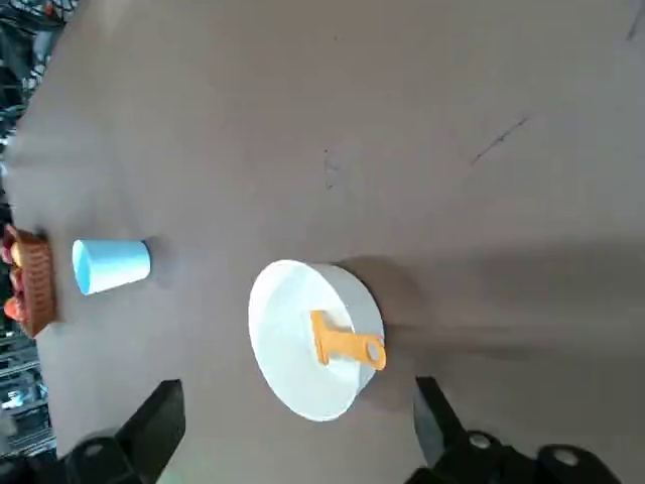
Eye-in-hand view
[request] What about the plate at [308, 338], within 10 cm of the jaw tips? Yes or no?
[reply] No
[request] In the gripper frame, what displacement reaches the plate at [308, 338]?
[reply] 0.5 cm to the left, 4.7 cm down and 17.5 cm forward
